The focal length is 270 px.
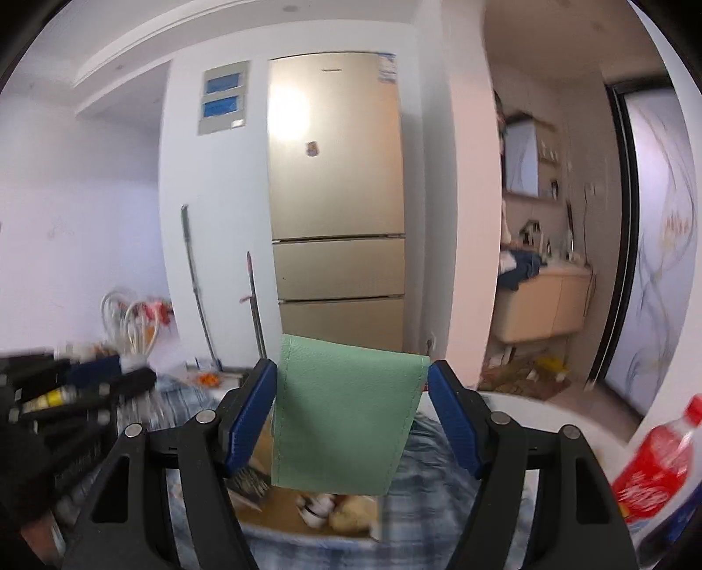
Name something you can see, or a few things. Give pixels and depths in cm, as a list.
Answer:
- green cloth (346,416): 11.8 cm

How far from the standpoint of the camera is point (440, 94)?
102.5 centimetres

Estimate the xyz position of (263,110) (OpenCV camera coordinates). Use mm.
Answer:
(-512, -1084, 1279)

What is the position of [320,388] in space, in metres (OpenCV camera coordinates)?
(-0.013, 0.043, 0.116)

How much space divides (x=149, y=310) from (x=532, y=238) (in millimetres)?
3482

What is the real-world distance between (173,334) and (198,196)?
165.7 cm

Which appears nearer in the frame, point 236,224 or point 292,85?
point 292,85

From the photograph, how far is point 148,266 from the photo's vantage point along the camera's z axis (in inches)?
103.83

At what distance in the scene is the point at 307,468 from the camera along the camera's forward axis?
0.401 feet

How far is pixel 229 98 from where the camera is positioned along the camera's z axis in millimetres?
1231

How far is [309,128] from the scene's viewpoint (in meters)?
0.894

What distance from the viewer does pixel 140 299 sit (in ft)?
8.262

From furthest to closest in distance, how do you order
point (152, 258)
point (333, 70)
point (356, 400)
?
point (152, 258) → point (333, 70) → point (356, 400)

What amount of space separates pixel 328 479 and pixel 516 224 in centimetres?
185.3

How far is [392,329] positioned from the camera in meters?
1.135

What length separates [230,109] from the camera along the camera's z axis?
1.256 metres

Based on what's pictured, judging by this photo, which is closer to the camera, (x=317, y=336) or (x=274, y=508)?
(x=274, y=508)

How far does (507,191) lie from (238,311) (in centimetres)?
190.8
